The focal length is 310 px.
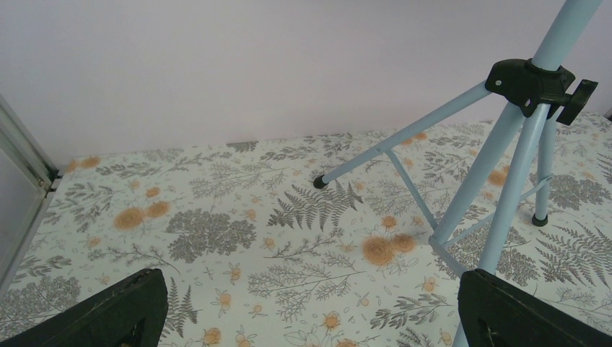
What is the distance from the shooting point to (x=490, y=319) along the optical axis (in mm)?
78

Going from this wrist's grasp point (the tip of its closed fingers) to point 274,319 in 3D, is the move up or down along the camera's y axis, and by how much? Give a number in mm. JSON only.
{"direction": "down", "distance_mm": 139}

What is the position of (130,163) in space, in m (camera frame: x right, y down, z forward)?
(-0.307, -0.015, 0.538)

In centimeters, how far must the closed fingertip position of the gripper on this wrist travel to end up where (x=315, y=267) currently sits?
33.5

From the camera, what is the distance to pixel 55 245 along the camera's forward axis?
422 mm

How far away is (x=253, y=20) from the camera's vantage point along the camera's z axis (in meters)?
0.440

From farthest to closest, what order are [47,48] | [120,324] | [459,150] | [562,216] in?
[459,150] > [562,216] > [47,48] > [120,324]

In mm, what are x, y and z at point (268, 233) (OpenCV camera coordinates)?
(-56, 88, 450)

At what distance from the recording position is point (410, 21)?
0.482 metres

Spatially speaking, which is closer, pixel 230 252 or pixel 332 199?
pixel 230 252

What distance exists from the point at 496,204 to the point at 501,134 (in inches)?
11.01

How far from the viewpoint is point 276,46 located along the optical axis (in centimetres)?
47.4

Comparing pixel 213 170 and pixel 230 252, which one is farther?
pixel 213 170

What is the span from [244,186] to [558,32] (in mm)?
424

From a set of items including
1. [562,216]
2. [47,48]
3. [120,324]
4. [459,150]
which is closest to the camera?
[120,324]

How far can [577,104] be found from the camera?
234mm

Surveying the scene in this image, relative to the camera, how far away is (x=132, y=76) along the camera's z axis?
465 millimetres

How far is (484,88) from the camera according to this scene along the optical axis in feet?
0.885

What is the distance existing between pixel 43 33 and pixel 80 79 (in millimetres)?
67

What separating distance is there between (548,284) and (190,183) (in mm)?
539

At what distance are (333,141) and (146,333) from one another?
0.538 meters

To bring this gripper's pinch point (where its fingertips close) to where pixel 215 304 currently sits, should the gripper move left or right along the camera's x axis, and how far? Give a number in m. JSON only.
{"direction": "left", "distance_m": 0.113}

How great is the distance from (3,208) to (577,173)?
94.3 cm

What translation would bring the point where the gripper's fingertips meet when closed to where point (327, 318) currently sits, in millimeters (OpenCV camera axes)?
(22, 139, 276)

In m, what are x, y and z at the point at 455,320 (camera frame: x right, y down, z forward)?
(0.179, 0.179, 0.375)

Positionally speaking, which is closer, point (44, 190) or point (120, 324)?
point (120, 324)

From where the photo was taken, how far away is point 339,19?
1.514 ft
